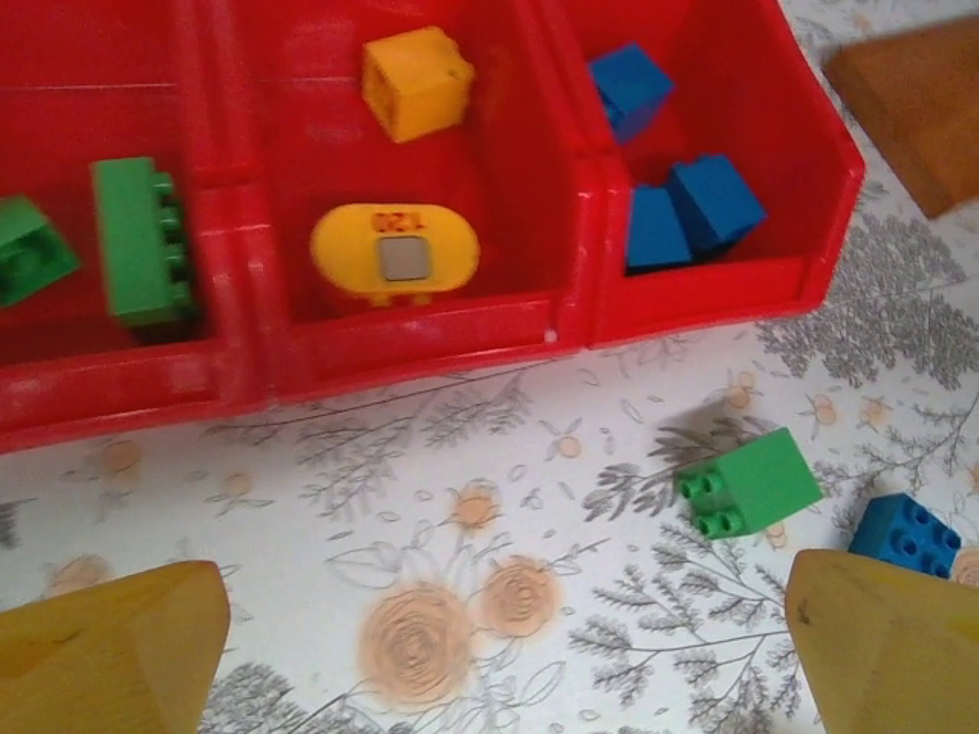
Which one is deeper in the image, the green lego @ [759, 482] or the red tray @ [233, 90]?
the green lego
